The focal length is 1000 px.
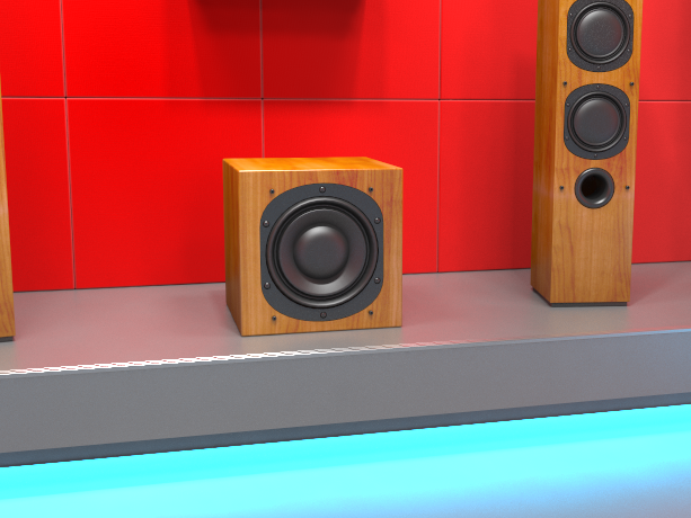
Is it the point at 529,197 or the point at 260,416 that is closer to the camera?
the point at 260,416

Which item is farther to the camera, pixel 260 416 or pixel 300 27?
pixel 300 27

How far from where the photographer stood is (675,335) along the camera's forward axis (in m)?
2.21

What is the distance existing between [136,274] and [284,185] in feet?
2.44

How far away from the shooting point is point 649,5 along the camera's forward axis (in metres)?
2.90

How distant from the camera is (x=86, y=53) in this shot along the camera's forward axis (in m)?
2.61

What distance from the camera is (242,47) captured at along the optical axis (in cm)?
268

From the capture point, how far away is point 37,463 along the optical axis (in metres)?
2.16

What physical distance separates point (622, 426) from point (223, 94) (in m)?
1.34

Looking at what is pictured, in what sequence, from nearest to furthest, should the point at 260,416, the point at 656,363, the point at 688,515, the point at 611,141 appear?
the point at 688,515 → the point at 260,416 → the point at 656,363 → the point at 611,141

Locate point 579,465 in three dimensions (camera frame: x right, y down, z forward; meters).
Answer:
(0.49, 0.44, 2.08)

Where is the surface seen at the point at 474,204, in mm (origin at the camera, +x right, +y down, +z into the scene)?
(375, -160, 2891)

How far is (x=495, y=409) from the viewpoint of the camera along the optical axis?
237 centimetres

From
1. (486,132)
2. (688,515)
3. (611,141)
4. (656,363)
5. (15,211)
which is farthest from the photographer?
(486,132)

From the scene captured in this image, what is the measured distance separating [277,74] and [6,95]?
0.68m

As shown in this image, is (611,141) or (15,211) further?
(15,211)

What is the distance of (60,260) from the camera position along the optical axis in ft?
8.79

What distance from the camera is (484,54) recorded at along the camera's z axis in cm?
282

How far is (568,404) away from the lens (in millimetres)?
2406

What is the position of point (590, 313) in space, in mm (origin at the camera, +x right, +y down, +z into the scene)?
(590, 132, 2373)

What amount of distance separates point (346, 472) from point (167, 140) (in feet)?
3.54

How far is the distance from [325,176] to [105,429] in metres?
0.68

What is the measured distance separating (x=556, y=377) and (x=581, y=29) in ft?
2.71
